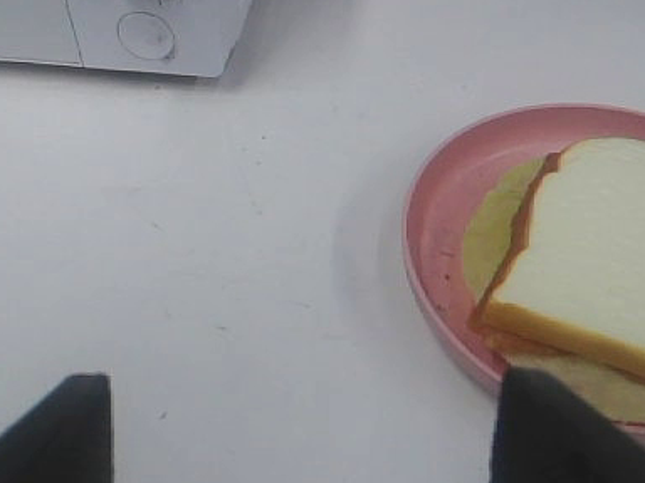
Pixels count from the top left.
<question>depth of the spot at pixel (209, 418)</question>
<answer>roughly 40.0 cm</answer>
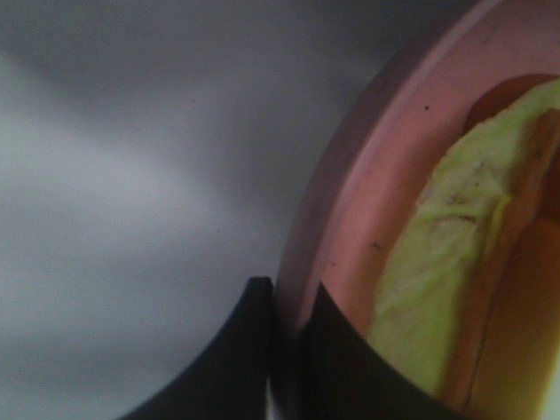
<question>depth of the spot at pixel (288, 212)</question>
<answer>roughly 26.9 cm</answer>
